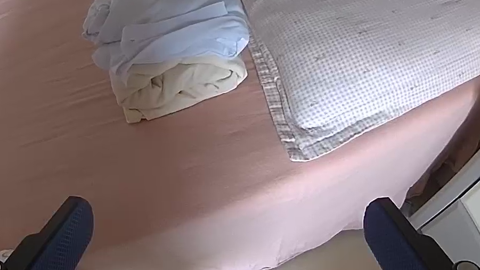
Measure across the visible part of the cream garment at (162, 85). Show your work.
True span ≈ 16.8 cm
Edges: (116, 99), (244, 63)
Span in pixels = √((244 − 116)² + (99 − 63)²) = 133 px
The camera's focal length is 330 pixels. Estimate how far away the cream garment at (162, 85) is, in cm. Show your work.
Depth = focal length × true span / span in pixels = 330 × 16.8 / 133 = 41.7 cm
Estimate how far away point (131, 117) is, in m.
0.417
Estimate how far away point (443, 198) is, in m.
0.525
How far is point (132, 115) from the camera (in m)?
0.416
